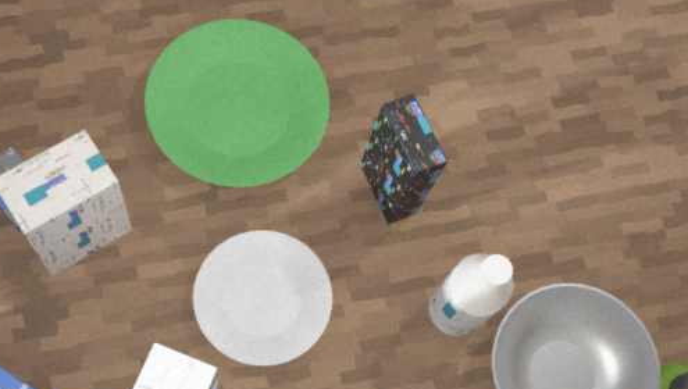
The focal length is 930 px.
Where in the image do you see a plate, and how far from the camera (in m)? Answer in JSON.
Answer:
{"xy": [263, 298], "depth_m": 1.054}

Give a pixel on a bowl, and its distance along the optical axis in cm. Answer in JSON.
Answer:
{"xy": [576, 370], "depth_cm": 107.1}

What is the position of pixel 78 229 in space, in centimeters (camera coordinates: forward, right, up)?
(96.5, -27.7, -3.7)

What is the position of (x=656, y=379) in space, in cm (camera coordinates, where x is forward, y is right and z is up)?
(103.2, 34.6, -20.6)

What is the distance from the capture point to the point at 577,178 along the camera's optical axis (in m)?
1.160

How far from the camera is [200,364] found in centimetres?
72.9

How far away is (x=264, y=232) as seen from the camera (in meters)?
1.068

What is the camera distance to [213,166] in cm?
109.2

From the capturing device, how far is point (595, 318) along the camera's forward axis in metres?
1.078

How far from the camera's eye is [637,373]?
1055mm

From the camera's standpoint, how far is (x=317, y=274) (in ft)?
3.480

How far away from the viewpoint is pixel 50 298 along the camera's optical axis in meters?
1.028
